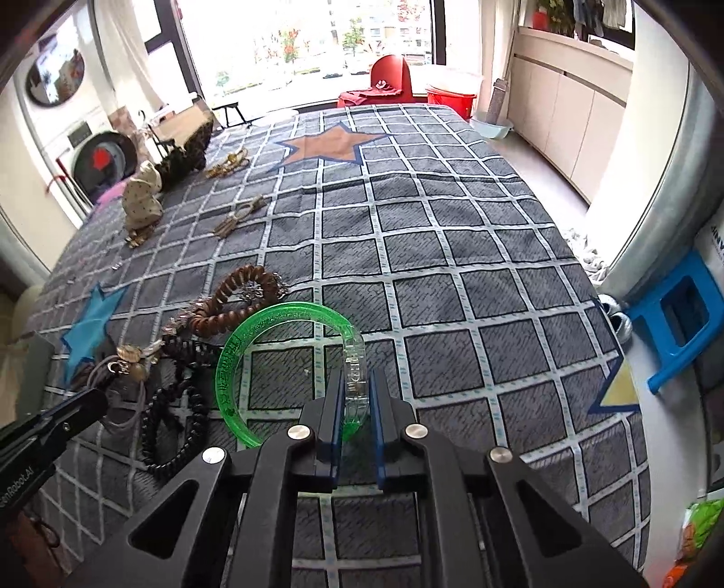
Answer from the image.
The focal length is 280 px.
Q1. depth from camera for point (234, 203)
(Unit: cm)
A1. 24.3 cm

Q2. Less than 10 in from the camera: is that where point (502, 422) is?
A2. yep

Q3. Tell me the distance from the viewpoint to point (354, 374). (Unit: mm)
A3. 120 mm

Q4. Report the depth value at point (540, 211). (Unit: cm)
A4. 19.4 cm

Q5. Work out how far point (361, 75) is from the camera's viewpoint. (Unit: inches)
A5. 59.1 in

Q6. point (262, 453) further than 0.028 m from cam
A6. yep

